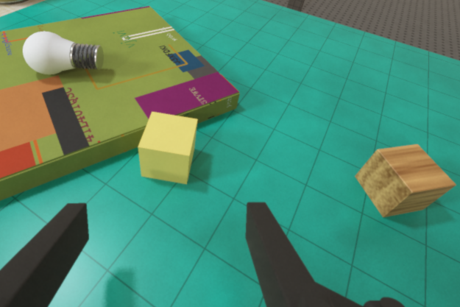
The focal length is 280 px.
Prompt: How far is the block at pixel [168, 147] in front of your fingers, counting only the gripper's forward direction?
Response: 0.042 meters

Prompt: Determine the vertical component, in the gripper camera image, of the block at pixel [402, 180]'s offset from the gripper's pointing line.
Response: 0.002 meters up

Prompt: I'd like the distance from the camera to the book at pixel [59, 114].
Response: 0.172 meters

